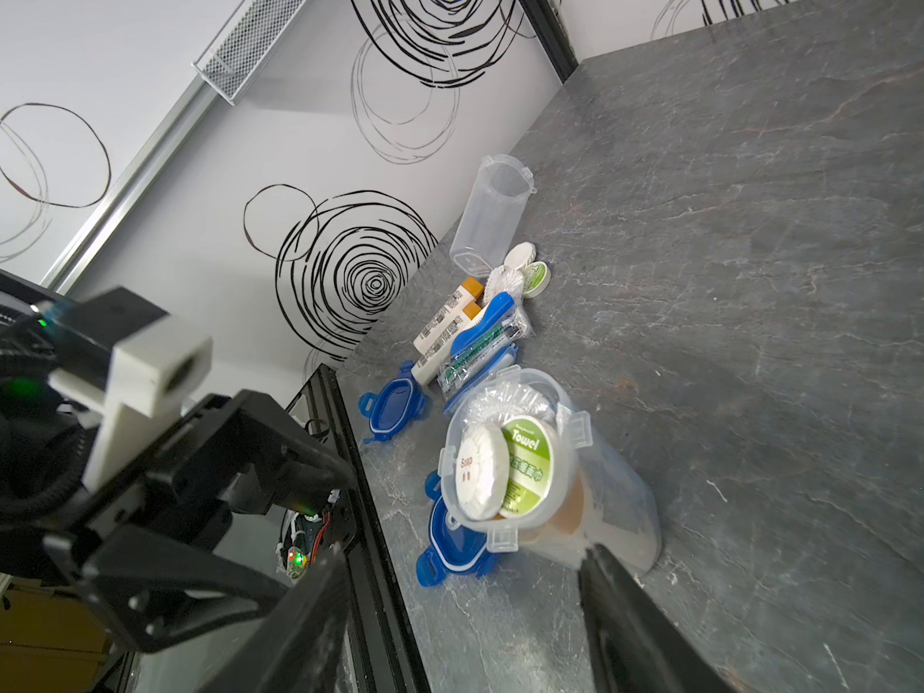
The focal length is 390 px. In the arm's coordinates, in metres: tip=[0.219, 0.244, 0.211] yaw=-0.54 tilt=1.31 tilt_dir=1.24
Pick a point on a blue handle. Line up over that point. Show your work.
Blue handle: pixel (499, 306)
Going straight down, the gripper lands at: (700, 669)
Offset right in the picture ~ -0.084 m
Offset up in the picture ~ 0.309 m
Picture right, in the arm's axes = (cos(yaw), sin(yaw)) = (cos(-0.54), sin(-0.54)) = (0.858, -0.514)
Picture up, in the arm's axes = (-sin(yaw), cos(yaw)) = (0.514, 0.858)
Move = offset right * picture right + offset up * picture up = -0.084 * (0.858, -0.514) + 0.309 * (0.514, 0.858) = (0.087, 0.308) m
Target = tip + move = (0.219, 0.244) + (0.087, 0.308) = (0.306, 0.552) m
Length of the move = sqrt(0.087**2 + 0.308**2) = 0.320 m
Lined up before the move (within 0.02 m)? 0.320 >= 0.02, so no
